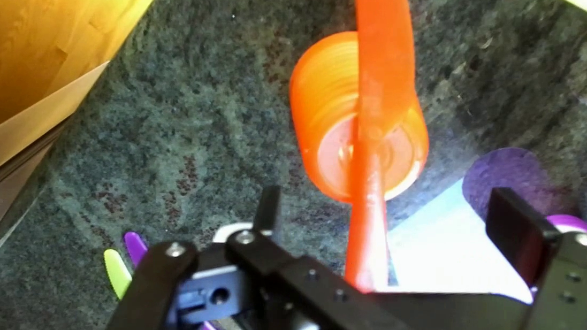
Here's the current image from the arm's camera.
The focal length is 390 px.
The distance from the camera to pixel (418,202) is 286 millimetres.
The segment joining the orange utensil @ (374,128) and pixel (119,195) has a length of 210 millimetres.
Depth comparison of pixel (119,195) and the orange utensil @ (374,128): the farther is pixel (119,195).
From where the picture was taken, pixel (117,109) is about 258 millimetres away.
